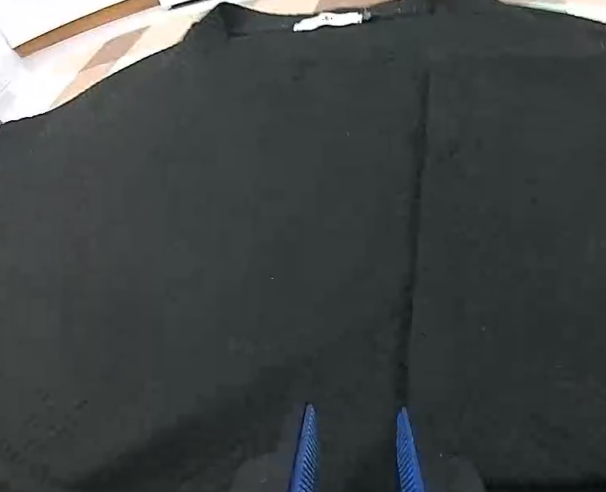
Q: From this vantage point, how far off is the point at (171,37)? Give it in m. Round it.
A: 0.48 m.
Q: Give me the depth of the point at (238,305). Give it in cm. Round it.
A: 21 cm.
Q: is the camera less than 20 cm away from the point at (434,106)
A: No.
